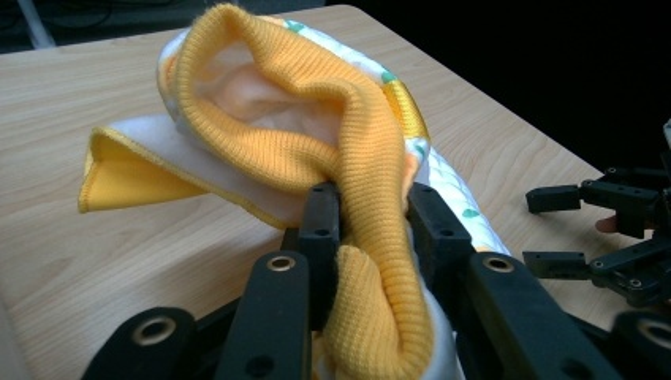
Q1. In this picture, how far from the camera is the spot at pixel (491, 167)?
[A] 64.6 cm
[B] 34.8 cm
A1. B

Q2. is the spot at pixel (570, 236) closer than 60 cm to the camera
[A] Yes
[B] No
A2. A

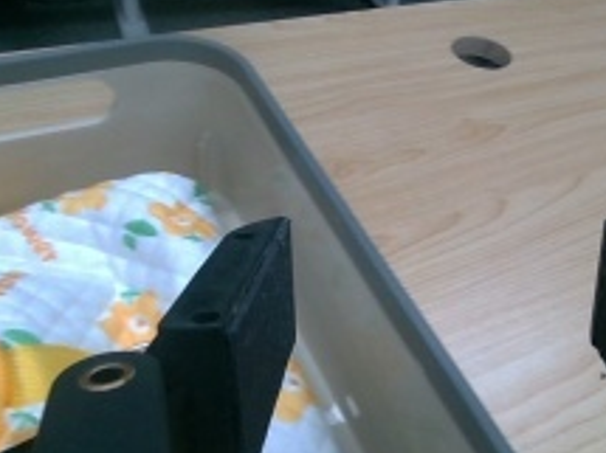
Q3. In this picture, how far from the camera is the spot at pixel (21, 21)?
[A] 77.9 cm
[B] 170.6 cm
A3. B

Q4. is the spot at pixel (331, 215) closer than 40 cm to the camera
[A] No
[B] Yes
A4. B

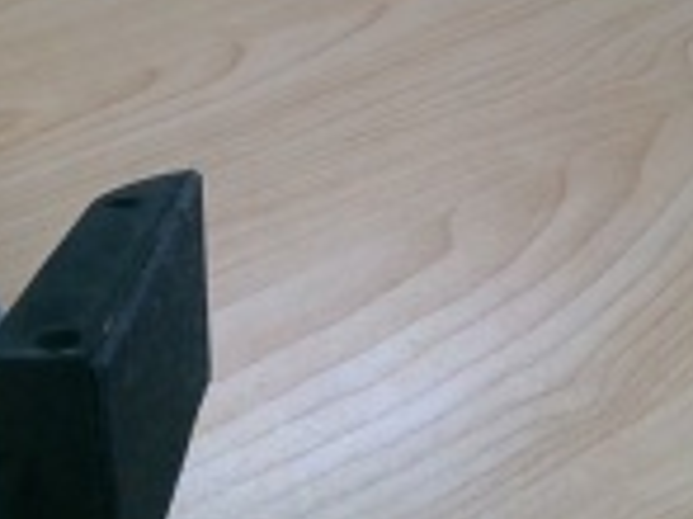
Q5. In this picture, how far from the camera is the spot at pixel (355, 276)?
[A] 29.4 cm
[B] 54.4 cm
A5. A

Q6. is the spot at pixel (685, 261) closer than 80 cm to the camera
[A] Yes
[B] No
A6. A

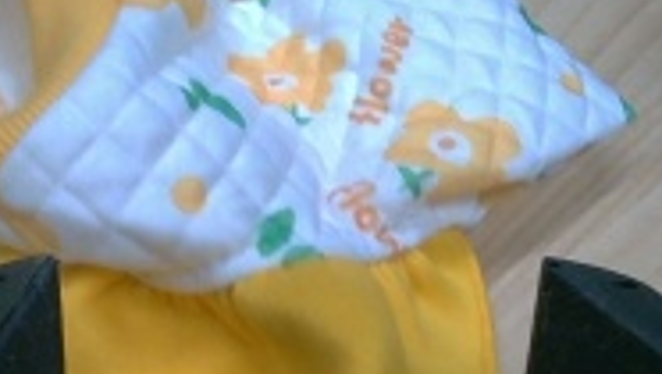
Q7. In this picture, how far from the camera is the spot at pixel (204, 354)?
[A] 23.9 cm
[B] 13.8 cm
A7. B

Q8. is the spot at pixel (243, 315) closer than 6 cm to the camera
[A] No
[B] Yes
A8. A

